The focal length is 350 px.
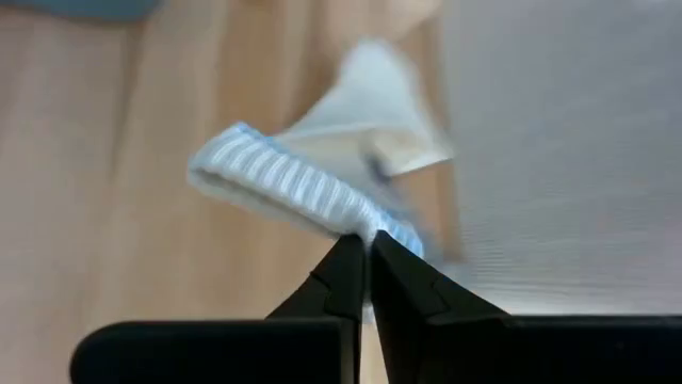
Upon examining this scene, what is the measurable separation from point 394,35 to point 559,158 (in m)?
0.19

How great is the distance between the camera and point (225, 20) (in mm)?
236

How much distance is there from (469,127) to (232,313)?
261 millimetres

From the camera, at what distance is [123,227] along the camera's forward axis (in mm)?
173

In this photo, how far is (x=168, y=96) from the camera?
20.2cm

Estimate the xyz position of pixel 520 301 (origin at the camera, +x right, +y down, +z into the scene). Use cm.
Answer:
(13.9, 8.3, 26.3)

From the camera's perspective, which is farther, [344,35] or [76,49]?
[344,35]

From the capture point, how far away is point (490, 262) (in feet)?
0.94

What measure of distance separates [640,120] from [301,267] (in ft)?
0.76

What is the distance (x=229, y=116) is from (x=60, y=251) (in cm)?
11.4

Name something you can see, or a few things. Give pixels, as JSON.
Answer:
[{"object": "ribbed striped sock", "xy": [304, 191]}]

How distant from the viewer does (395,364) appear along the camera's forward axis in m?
0.07

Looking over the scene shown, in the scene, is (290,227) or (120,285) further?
(290,227)

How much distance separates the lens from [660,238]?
196 millimetres

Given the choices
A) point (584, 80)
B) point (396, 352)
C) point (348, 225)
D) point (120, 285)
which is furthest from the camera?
point (584, 80)

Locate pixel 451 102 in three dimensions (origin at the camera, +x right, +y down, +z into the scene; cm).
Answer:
(11.4, -9.1, 35.1)

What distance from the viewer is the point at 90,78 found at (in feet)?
0.59

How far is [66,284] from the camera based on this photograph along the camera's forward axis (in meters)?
0.16
